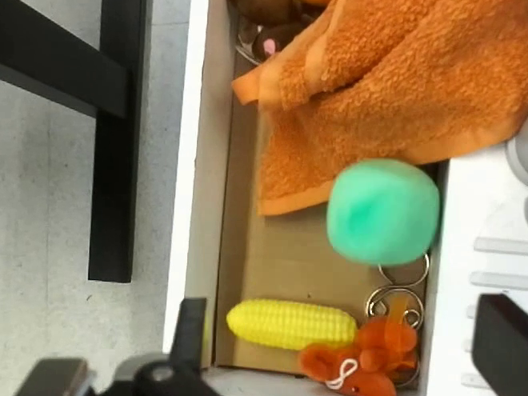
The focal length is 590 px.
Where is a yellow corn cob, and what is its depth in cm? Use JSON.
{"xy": [272, 322], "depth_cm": 38.4}
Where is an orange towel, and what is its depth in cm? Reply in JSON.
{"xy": [414, 78], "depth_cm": 26.4}
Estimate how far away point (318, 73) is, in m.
0.294
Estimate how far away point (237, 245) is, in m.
0.422
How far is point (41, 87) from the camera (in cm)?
74.8
